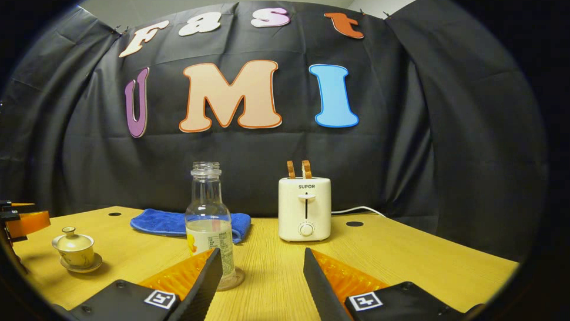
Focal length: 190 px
[request] depth check: pixel (287, 273) beyond pixel (178, 179)? Answer in JSON.
[reply] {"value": false}
[request] Pixel (338, 265) to pixel (261, 264), how far? (Unit: centimetres) Answer in JSON.
[reply] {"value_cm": 22.1}
[request] For this photo, is pixel (216, 181) or pixel (261, 264) closer to the camera? Answer in JSON.
[reply] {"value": "pixel (216, 181)"}
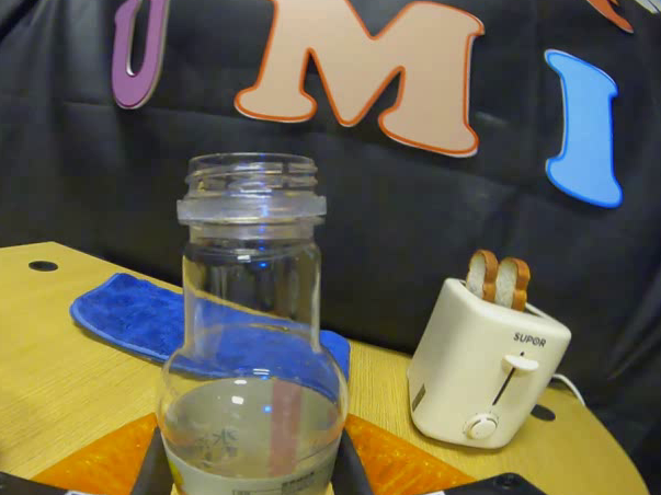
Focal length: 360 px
[request] depth check: pixel (53, 306) beyond pixel (464, 346)? Answer in JSON.
[reply] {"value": true}
[request] Pixel (53, 306) to pixel (124, 150), how far? (Unit: centimetres) Answer in JSON.
[reply] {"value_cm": 35.7}
[request] For this photo, is pixel (391, 206) or pixel (104, 350) closer to the camera? Answer in JSON.
[reply] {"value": "pixel (104, 350)"}
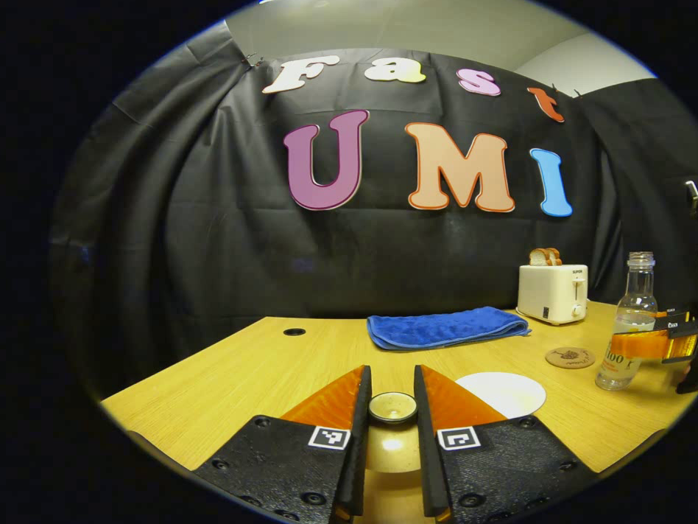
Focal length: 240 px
[request] Pixel (500, 311) to pixel (217, 203), how far? (Unit: centimetres) Answer in JSON.
[reply] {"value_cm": 85.1}
[request] For this photo, is pixel (269, 242) or pixel (425, 437) closer to the camera? Answer in JSON.
[reply] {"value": "pixel (425, 437)"}
